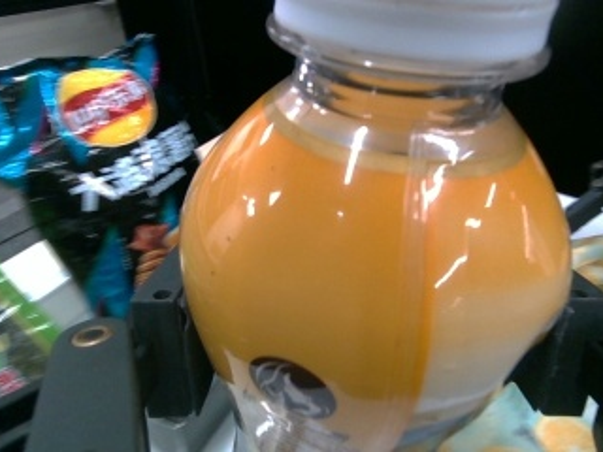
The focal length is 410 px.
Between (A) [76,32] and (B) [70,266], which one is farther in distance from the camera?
(A) [76,32]

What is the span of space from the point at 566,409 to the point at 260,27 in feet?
4.705

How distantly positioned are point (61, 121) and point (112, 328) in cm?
22.8

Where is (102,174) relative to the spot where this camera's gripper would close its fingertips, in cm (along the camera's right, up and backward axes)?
(-13.3, 3.9, -13.8)

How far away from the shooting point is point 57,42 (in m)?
1.436

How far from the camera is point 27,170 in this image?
230mm

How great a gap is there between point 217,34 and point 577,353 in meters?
1.498

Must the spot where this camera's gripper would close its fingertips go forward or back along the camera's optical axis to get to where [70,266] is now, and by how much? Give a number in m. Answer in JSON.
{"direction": "forward", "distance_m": 0.146}

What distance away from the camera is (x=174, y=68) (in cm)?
137.8

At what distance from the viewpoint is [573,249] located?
0.302m

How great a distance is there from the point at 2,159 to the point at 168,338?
0.214m

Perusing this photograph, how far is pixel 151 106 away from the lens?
280mm

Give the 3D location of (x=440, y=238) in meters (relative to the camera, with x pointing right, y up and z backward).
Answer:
(0.018, -0.002, -0.054)

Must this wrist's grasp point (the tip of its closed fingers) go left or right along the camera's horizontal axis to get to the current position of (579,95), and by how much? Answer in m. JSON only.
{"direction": "right", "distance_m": 0.523}

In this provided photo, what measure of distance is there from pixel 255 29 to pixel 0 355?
1.304m

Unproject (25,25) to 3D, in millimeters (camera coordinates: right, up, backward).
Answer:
(-888, 646, -1328)

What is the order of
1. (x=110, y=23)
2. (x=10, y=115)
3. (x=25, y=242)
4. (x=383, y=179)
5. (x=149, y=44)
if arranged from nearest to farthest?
(x=383, y=179) < (x=10, y=115) < (x=149, y=44) < (x=25, y=242) < (x=110, y=23)

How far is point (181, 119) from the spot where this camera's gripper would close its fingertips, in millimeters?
234

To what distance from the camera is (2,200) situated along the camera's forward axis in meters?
1.537

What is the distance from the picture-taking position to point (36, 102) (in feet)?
0.792

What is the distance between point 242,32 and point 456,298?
4.820 ft

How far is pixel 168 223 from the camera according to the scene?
282 millimetres

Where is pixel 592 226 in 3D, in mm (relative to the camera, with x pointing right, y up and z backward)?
(294, -1, -402)

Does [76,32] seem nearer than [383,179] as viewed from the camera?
No

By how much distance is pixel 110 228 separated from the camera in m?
0.254

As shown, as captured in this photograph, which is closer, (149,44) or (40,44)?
(149,44)

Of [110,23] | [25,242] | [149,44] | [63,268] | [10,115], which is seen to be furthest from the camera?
[110,23]
